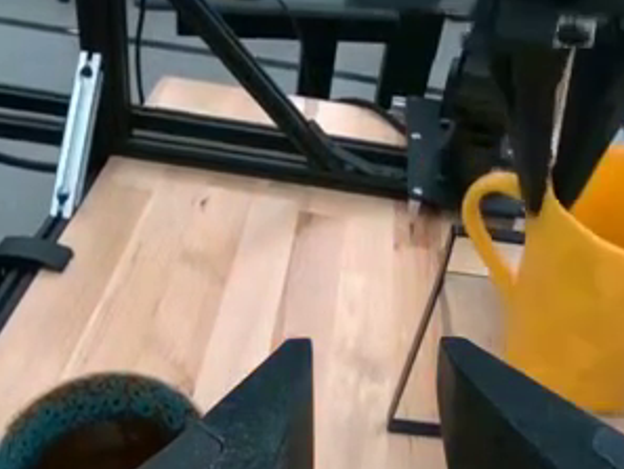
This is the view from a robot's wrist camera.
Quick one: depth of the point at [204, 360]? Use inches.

19.6

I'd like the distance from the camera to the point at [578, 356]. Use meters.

0.308

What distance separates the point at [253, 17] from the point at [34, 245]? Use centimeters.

46.3

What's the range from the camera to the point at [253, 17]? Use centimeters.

89.1

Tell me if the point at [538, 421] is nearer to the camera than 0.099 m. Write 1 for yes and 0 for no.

1

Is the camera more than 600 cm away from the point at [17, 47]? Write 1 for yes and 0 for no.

0

